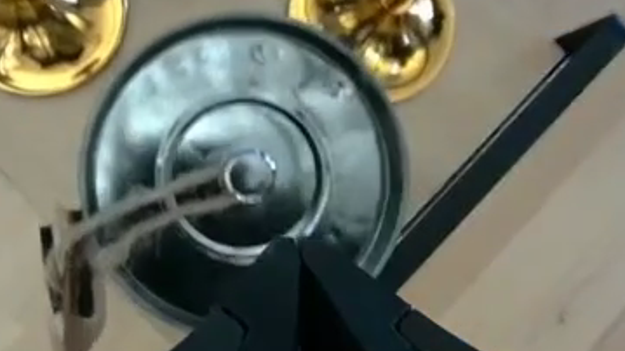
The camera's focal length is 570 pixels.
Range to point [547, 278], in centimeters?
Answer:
Maybe 41.2cm.
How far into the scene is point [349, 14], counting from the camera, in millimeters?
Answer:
222mm.
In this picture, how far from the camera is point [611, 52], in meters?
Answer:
0.218m, roughly.
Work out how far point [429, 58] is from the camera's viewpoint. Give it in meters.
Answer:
Depth: 0.226m.
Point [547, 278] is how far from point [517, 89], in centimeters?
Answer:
I'd say 21.2cm.
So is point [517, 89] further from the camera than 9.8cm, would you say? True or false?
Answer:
True.
